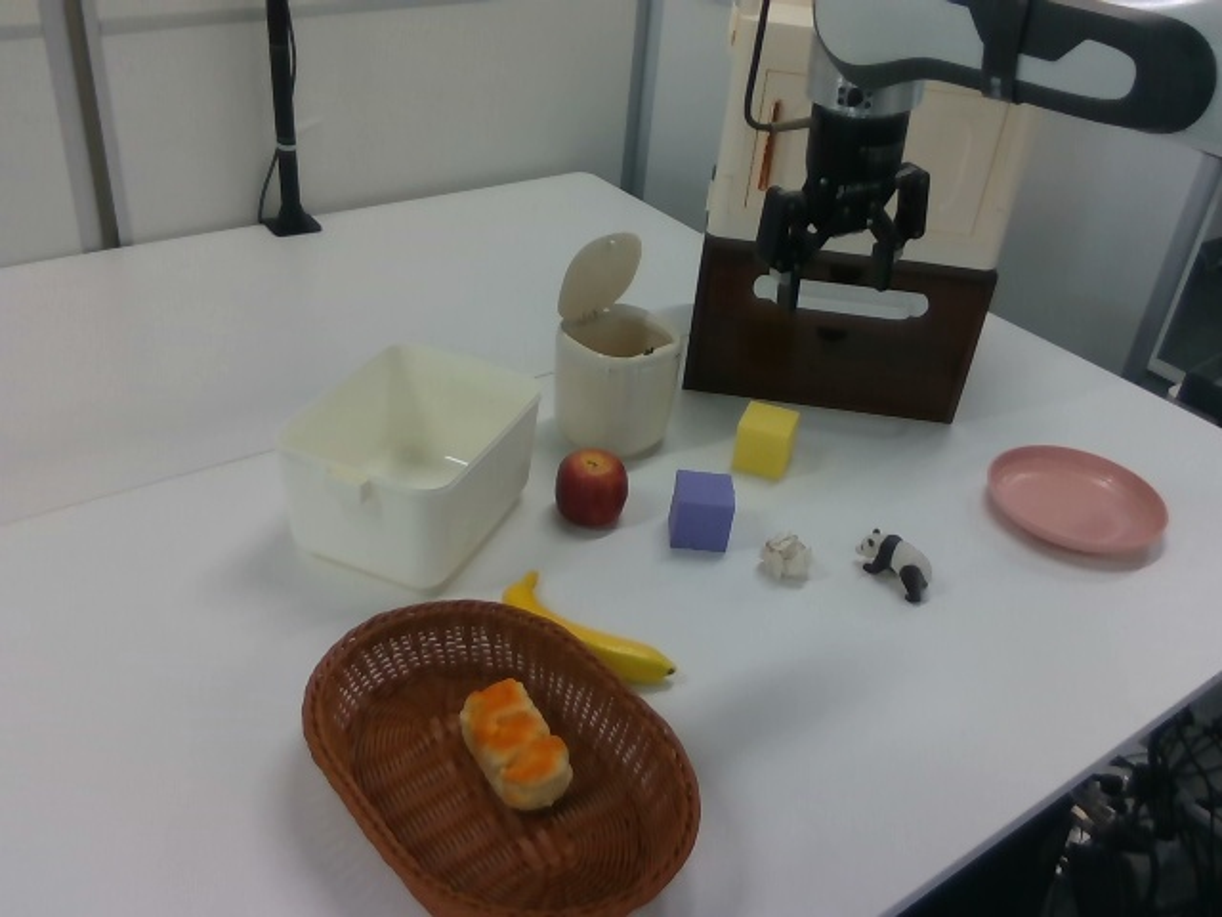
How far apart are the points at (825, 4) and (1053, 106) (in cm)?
15.8
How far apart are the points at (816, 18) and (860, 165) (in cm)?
17.0
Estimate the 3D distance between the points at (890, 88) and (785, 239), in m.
0.138
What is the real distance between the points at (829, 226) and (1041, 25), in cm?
30.0
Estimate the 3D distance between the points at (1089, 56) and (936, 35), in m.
0.093
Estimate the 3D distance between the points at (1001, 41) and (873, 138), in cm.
21.9
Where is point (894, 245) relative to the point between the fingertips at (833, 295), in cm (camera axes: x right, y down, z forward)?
4.7, -3.9, -1.9
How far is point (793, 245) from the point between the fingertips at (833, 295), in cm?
6.6
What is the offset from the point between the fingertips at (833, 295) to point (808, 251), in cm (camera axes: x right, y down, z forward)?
-3.0, -2.8, -5.4
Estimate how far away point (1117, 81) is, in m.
0.621
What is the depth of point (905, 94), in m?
0.854
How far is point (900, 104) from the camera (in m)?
0.856
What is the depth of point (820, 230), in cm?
92.6
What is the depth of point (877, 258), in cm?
99.4
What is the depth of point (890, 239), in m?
0.967
